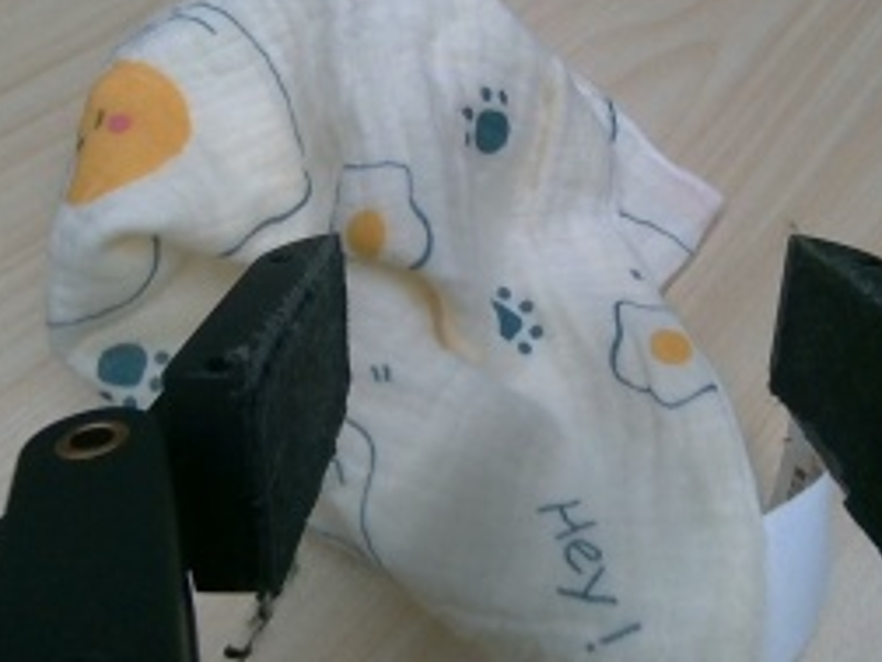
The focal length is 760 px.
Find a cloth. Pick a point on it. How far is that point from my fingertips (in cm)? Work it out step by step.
Where the fingertips would meet: at (566, 285), depth: about 11.2 cm
Cloth: at (341, 99), depth: about 15.5 cm
Forward = object depth - fingertip depth = 15.5 - 11.2 = 4.3 cm
Right of the fingertips: about -4.2 cm
Down from the fingertips: about -3.5 cm
Distance = sqrt(forward^2 + right^2 + down^2) = sqrt(4.3^2 + (-4.2)^2 + (-3.5)^2) = 7.0 cm
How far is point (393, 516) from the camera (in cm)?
13.3
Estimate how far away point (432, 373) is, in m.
0.143
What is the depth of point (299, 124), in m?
0.171
